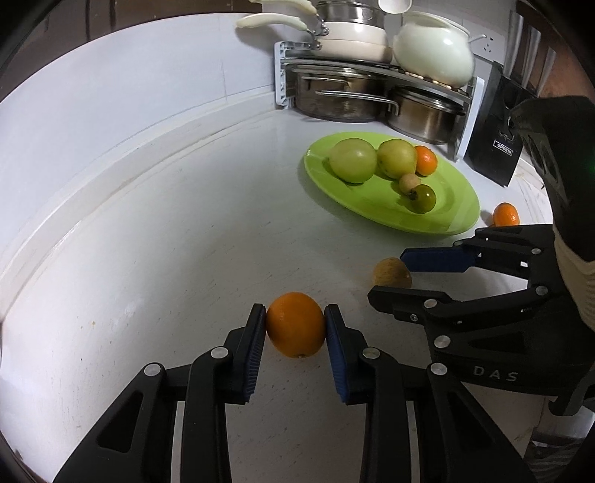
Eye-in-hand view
pixel (136,301) observed depth:
149 mm
pixel (147,221) depth from viewpoint:
211 mm
pixel (318,337) distance from lens:
103 mm
